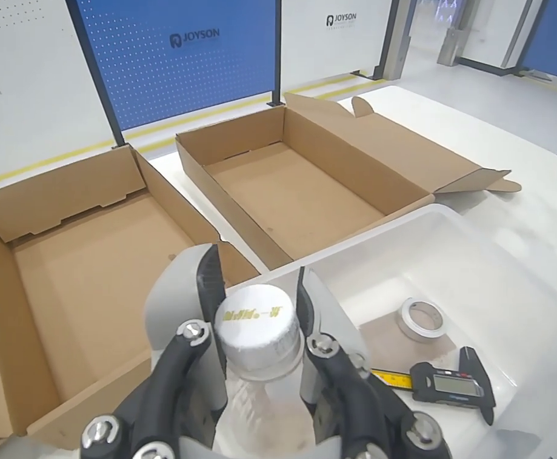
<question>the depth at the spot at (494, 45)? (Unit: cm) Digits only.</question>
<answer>371.9</answer>
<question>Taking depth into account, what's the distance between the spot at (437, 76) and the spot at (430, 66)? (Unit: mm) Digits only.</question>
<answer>406</answer>
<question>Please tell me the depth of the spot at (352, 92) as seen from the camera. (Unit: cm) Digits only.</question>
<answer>316.6</answer>
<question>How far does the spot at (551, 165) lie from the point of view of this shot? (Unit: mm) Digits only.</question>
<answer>594</answer>
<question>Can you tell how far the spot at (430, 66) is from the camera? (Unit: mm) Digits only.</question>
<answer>3911</answer>
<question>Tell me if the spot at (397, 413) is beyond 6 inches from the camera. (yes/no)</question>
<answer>no</answer>
